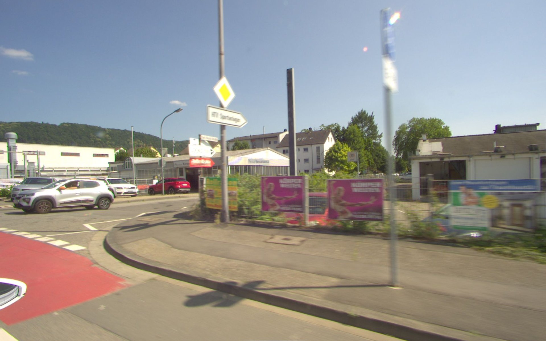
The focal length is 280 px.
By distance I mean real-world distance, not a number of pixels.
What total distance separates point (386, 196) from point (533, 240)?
7.56 ft

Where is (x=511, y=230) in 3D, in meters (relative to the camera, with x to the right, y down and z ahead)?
(3.91, 0.87, 4.59)

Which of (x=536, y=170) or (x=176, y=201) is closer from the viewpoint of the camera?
(x=176, y=201)

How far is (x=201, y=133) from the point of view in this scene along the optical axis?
9.49 meters

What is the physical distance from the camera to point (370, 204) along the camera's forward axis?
5680 millimetres

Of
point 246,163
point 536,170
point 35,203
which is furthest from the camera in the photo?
point 246,163

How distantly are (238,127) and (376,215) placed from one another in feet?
13.9

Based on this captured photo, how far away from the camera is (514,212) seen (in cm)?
456

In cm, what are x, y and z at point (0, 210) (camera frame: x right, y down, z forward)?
(-1199, 149, 1228)

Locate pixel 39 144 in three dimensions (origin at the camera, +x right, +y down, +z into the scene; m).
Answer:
(-57.53, -7.28, 68.54)

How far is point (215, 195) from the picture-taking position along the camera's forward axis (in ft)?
25.5

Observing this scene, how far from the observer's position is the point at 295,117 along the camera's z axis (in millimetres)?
13684

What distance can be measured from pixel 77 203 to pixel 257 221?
10.2 metres

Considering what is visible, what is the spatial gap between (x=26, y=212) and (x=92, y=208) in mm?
2504

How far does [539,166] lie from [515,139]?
1325 cm

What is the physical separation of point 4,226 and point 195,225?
244 inches

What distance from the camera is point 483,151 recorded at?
24.5 meters

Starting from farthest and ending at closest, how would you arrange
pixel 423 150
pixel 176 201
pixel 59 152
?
pixel 59 152
pixel 423 150
pixel 176 201

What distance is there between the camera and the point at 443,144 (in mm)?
32203

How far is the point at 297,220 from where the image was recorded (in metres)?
6.56

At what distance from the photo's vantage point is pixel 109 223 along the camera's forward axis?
8.37m

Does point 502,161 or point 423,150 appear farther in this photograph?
point 423,150

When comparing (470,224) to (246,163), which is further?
(246,163)
